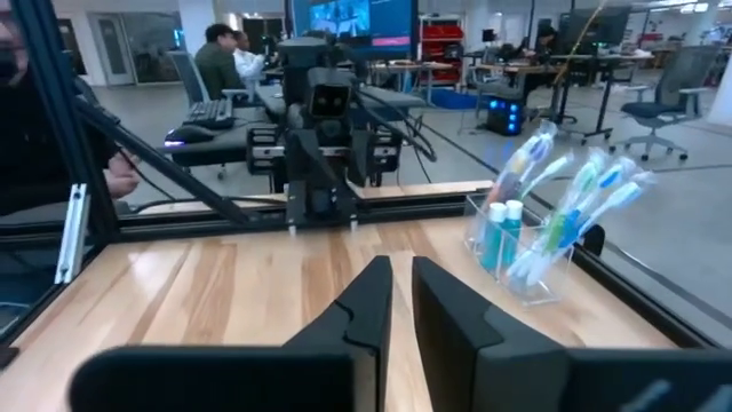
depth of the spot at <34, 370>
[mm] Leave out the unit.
376

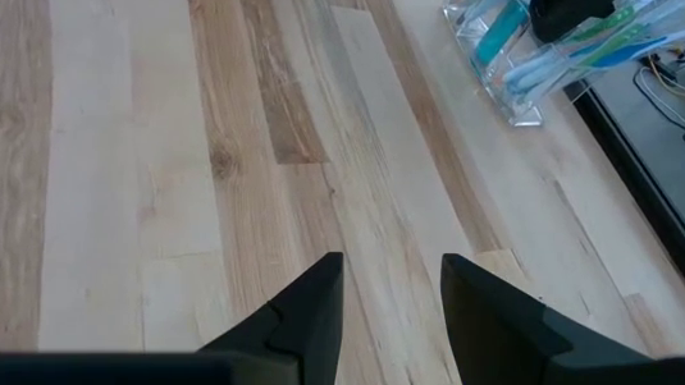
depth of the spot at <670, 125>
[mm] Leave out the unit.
2553

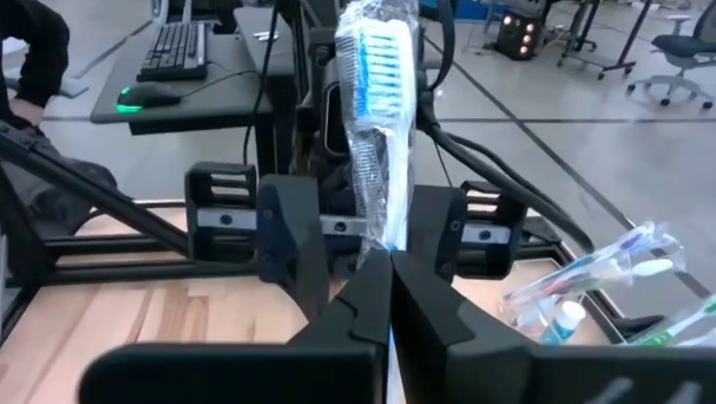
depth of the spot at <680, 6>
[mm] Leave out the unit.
4583

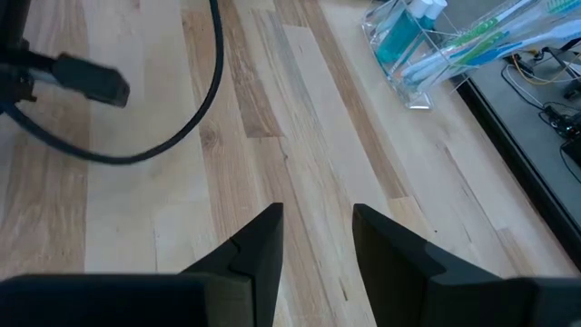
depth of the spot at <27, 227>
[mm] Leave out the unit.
194

